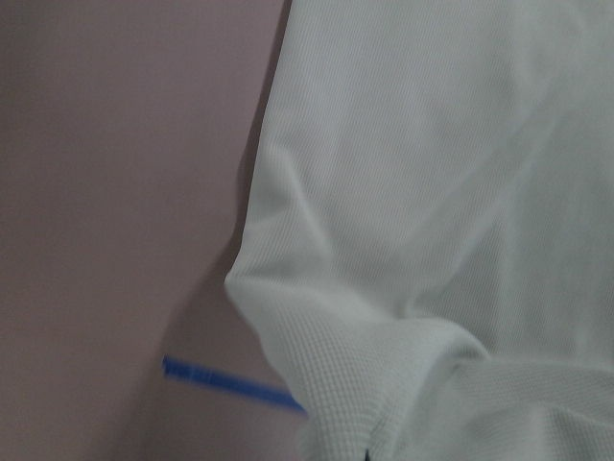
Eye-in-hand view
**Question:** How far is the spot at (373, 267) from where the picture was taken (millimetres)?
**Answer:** ~291 mm

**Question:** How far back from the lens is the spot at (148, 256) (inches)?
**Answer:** ~10.5 in

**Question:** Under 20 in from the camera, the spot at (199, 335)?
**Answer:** yes

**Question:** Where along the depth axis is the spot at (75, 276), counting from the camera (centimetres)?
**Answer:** ~25.9 cm

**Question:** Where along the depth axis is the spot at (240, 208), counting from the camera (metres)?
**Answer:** ~0.278 m

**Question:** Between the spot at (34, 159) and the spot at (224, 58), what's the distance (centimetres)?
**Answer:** ~12.7 cm

